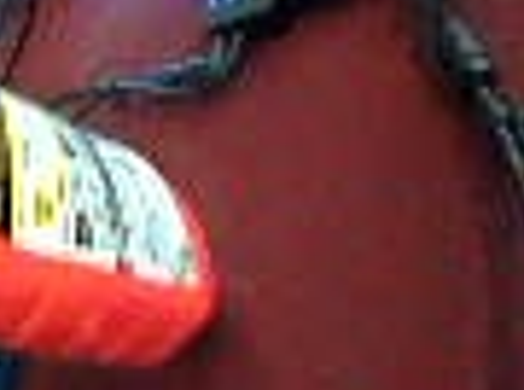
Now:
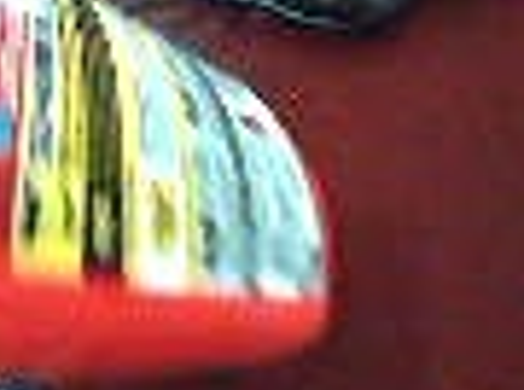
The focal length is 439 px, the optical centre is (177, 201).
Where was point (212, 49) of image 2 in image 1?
[104, 126]
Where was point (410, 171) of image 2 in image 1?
[258, 185]
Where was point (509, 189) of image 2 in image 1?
[334, 175]
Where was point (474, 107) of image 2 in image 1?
[298, 123]
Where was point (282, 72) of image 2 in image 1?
[155, 135]
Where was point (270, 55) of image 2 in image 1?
[145, 123]
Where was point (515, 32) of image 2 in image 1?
[322, 59]
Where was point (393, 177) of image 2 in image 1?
[246, 193]
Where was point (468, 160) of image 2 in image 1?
[300, 163]
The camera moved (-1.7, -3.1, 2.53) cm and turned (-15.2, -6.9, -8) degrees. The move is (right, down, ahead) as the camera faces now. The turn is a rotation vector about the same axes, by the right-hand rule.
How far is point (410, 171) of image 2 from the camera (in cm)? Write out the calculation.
In image 1: (258, 185)
Lens distortion: too large to triangulate
Estimated depth: about 11.6 cm
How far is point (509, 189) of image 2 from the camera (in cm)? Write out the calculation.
In image 1: (334, 175)
Lens distortion: too large to triangulate
Estimated depth: about 9.5 cm
